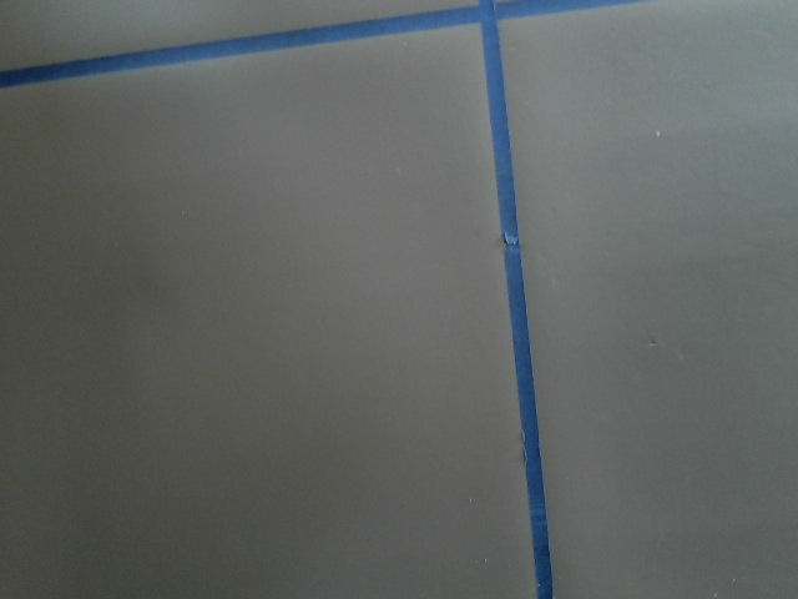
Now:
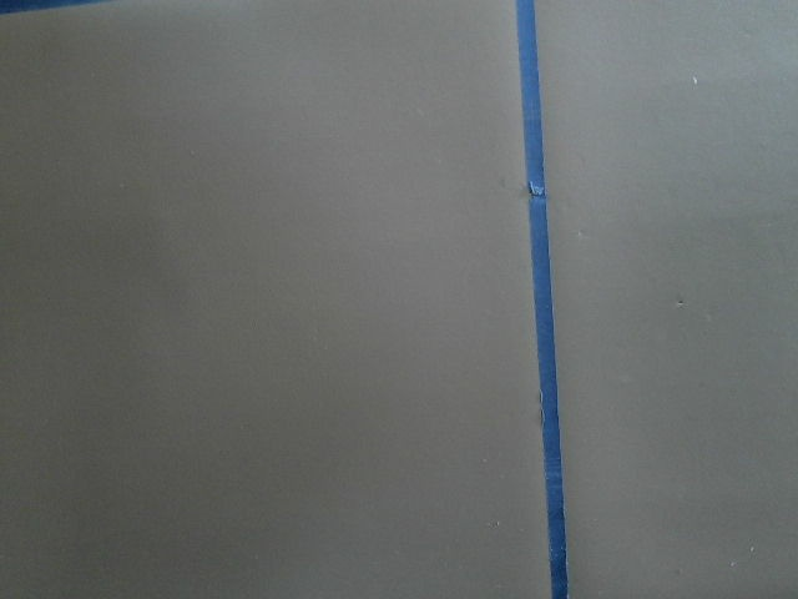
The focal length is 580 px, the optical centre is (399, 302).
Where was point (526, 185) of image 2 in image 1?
[501, 235]
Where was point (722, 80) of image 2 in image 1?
[683, 132]
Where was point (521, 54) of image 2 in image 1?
[492, 113]
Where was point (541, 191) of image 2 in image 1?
[515, 241]
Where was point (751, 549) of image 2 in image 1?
[731, 579]
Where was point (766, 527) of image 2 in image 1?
[745, 557]
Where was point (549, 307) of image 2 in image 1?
[527, 351]
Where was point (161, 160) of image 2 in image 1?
[153, 221]
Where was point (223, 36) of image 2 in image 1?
[210, 104]
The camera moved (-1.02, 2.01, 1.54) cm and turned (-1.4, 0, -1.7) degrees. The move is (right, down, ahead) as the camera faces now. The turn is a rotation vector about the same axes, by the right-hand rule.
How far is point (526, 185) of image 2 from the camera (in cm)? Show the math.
Same point in image 1: (501, 235)
Lens distortion: small
Without the rotation = (501, 235) rotated by (1.4, 0, 1.7) degrees = (503, 224)
Disparity in y = 224 − 185 = 39 px
Pixels from centre = 224 − 302 = -78 px
Depth = (focal length × move down − pixels from centre × move ahead) / disparity = (580 × 2.01 − (-78) × 1.54) / 39 = (1165.8 − (-120.12)) / 39 = 1285.92 / 39 = 33.0 cm
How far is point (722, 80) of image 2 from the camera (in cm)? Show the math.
Same point in image 1: (683, 132)
Lens distortion: small
Without the rotation = (683, 132) rotated by (1.4, 0, 1.7) degrees = (690, 125)
Disparity in y = 125 − 80 = 45 px
Pixels from centre = 125 − 302 = -177 px
Depth = (focal length × move down − pixels from centre × move ahead) / disparity = (580 × 2.01 − (-177) × 1.54) / 45 = (1165.8 − (-272.58)) / 45 = 1438.38 / 45 = 32.0 cm
